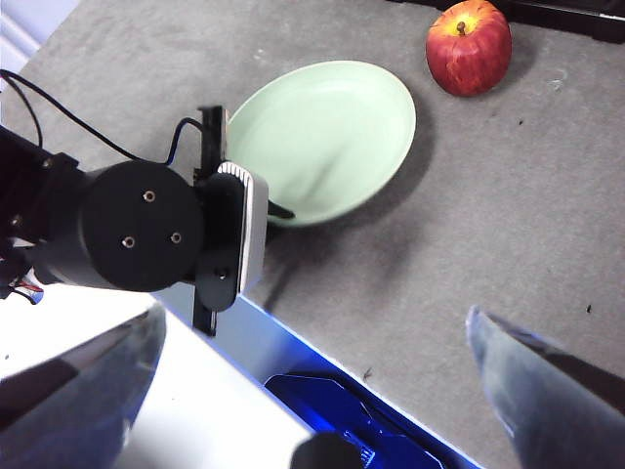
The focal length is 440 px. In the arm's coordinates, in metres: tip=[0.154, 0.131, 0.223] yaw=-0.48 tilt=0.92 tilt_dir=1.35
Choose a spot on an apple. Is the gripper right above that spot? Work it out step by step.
Apple: pixel (469, 47)
Where the gripper would land: (413, 410)
Error right in the image ≈ 0.078 m
Error up in the image ≈ 0.260 m
Image right, in the arm's axes = (cos(yaw), sin(yaw)) = (cos(-0.48), sin(-0.48)) = (0.887, -0.462)
Image up, in the arm's axes = (-sin(yaw), cos(yaw)) = (0.462, 0.887)
Move = error right × image right + error up × image up = 0.078 × (0.887, -0.462) + 0.260 × (0.462, 0.887) = (0.189, 0.195) m
New position = tip + move = (0.154, 0.131) + (0.189, 0.195) = (0.343, 0.326) m
Distance to move = √(0.189² + 0.195²) = 0.272 m
Lined up (within 0.02 m)? 0.272 ≥ 0.02, so no
